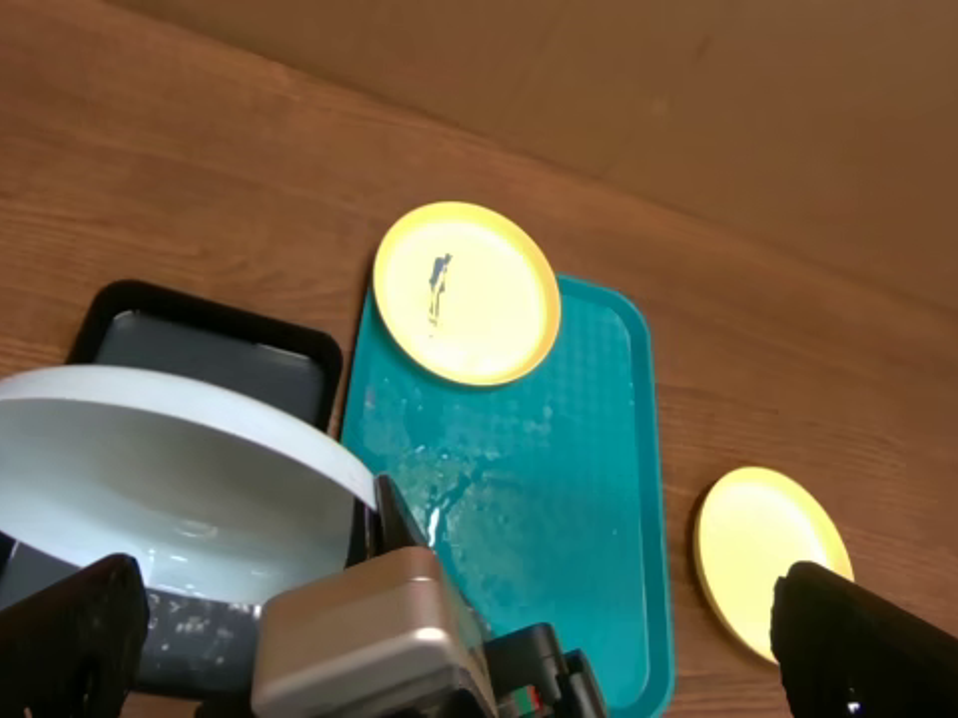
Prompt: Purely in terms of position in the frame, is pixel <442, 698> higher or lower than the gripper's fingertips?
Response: lower

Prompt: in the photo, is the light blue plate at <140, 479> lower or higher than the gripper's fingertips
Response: higher

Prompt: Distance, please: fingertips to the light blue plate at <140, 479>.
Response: 0.211 metres

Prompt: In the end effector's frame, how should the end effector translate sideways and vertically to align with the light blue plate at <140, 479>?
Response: 0.130 metres left; 0.086 metres down

